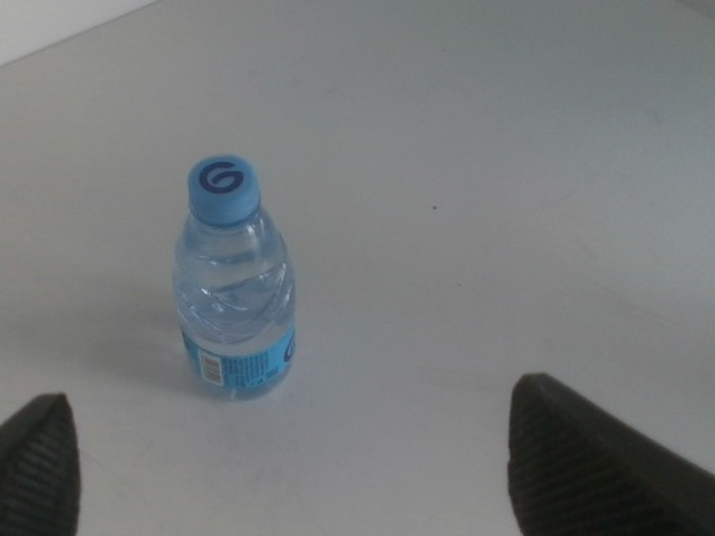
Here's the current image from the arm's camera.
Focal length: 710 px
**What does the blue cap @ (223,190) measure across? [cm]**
approximately 3.0 cm

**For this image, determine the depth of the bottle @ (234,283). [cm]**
approximately 33.7 cm

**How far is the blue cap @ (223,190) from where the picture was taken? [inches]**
approximately 12.0 in

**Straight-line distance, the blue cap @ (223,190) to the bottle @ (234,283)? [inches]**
approximately 2.1 in

